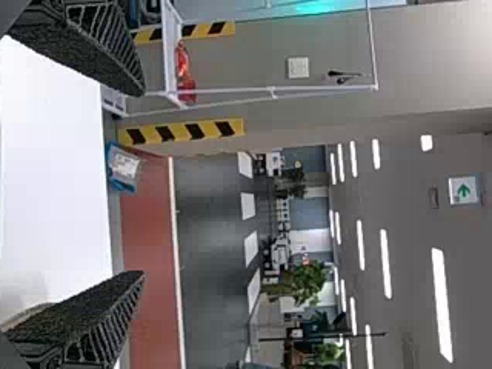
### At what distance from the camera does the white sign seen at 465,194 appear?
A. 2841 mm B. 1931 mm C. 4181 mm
A

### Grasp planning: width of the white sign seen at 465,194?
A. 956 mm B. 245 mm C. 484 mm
B

